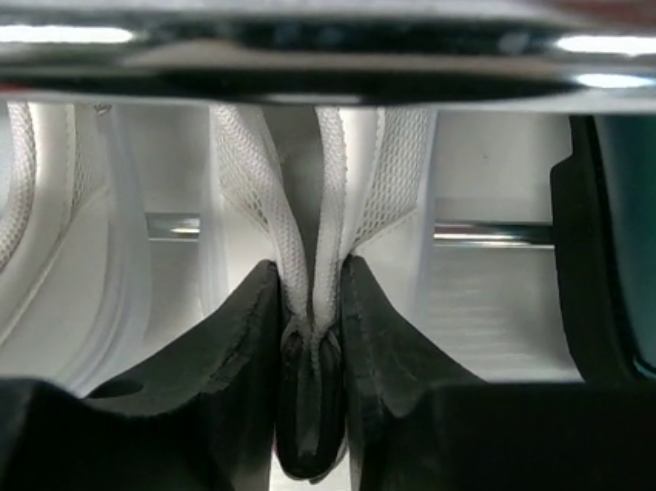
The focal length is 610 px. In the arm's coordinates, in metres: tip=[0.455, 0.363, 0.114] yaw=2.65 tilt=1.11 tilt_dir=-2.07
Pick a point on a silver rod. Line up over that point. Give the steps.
Silver rod: pixel (28, 28)
Spot straight below the gripper: (312, 273)
Error right in the image ~ -0.024 m
Error up in the image ~ 0.013 m
Image right, in the arm's axes = (cos(yaw), sin(yaw)) = (cos(2.65), sin(2.65)) = (-0.882, 0.472)
Image up, in the arm's axes = (-sin(yaw), cos(yaw)) = (-0.472, -0.882)
Move = error right * image right + error up * image up = -0.024 * (-0.882, 0.472) + 0.013 * (-0.472, -0.882) = (0.015, -0.023) m
Target = tip + move = (0.455, 0.363) + (0.015, -0.023) = (0.470, 0.340) m
Distance to move = sqrt(0.015**2 + (-0.023)**2) = 0.027 m
Lined up before the move (within 0.02 m)? 0.027 >= 0.02, so no
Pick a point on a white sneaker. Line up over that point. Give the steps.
White sneaker: pixel (42, 176)
Spot straight below the gripper: (312, 273)
Error right in the image ~ -0.057 m
Error up in the image ~ 0.018 m
Image right, in the arm's axes = (cos(yaw), sin(yaw)) = (cos(2.65), sin(2.65)) = (-0.882, 0.472)
Image up, in the arm's axes = (-sin(yaw), cos(yaw)) = (-0.472, -0.882)
Move = error right * image right + error up * image up = -0.057 * (-0.882, 0.472) + 0.018 * (-0.472, -0.882) = (0.042, -0.043) m
Target = tip + move = (0.455, 0.363) + (0.042, -0.043) = (0.497, 0.320) m
Distance to move = sqrt(0.042**2 + (-0.043)**2) = 0.060 m
Lined up before the move (within 0.02 m)? 0.060 >= 0.02, so no
